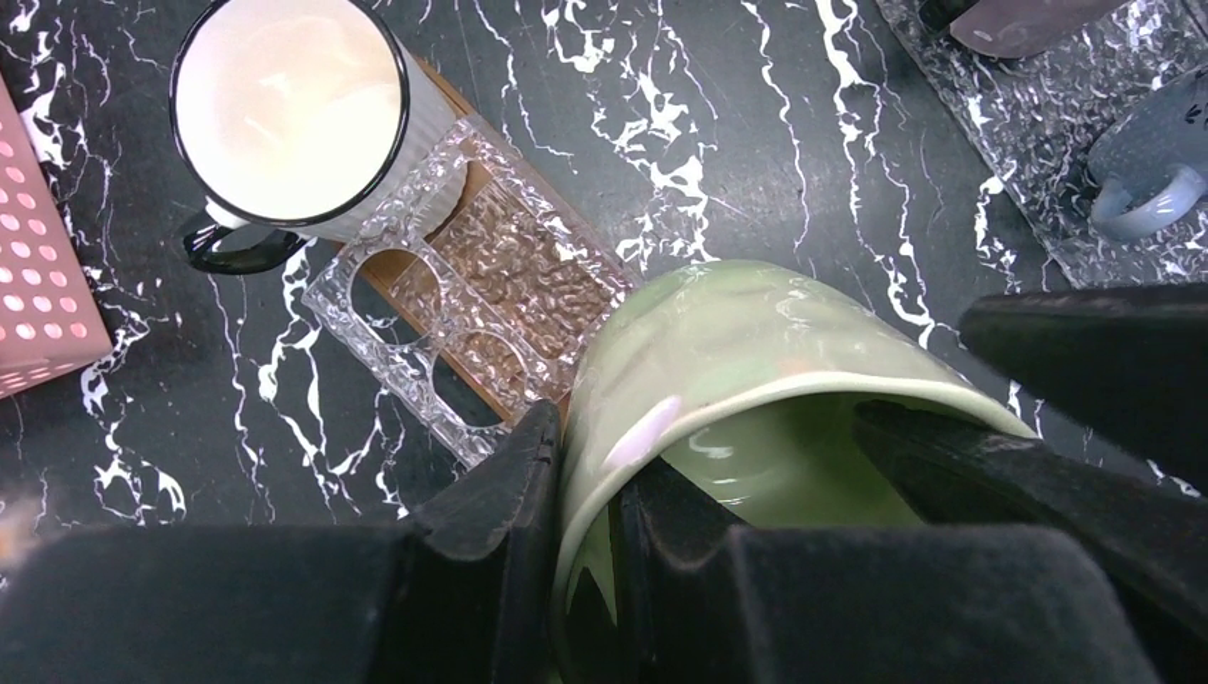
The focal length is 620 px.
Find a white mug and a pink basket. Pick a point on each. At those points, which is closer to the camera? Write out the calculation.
White mug: at (312, 114), depth ≈ 21.8 cm
Pink basket: at (51, 328), depth ≈ 31.4 cm
Comparison: 21.8 < 31.4
Closer: white mug
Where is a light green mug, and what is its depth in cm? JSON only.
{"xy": [735, 359], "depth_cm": 9.6}
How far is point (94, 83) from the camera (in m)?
0.345
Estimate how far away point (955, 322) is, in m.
0.326
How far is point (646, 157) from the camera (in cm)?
33.1
